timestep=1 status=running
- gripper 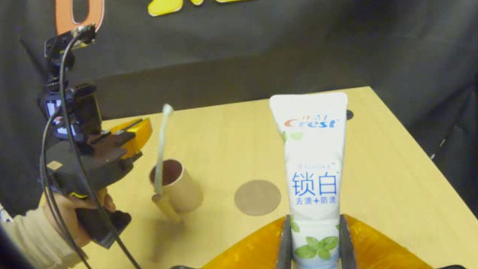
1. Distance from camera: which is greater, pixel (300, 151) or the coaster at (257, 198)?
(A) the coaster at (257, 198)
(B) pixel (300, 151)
A
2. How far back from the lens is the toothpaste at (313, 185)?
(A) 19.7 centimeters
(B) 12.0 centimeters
B
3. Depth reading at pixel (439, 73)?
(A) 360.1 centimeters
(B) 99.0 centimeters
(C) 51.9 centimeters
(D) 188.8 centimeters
C
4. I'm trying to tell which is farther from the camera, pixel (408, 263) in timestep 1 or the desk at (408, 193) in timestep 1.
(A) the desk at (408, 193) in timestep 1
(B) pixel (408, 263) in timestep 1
A
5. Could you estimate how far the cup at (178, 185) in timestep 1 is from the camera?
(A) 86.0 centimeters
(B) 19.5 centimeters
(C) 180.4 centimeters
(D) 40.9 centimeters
D
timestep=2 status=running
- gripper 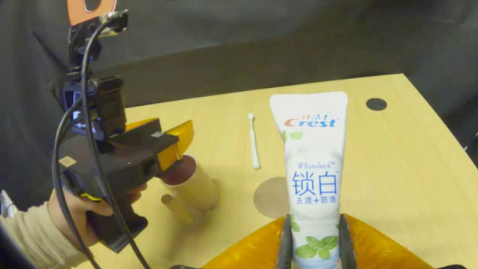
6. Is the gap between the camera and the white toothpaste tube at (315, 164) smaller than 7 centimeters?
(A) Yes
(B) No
B
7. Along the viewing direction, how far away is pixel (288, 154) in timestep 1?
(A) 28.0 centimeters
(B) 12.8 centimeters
B
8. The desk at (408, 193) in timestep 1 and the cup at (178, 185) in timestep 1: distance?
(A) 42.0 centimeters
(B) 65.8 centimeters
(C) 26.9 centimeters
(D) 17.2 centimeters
A
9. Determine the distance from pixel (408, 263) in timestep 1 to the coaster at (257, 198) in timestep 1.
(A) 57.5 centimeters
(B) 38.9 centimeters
B
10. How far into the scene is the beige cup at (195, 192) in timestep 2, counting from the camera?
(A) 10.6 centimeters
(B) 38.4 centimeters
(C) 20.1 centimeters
B
